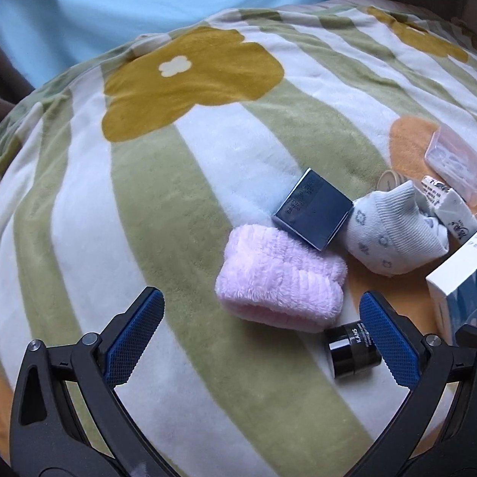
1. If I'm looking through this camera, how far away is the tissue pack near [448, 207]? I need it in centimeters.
~12.0 cm
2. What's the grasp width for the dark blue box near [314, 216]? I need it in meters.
~0.038 m
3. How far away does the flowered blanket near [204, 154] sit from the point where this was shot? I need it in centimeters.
~18.6 cm
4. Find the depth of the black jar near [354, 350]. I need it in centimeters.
~11.7 cm
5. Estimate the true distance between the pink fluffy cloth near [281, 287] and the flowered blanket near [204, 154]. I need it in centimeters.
~12.8 cm
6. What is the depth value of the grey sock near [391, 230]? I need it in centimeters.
~12.5 cm
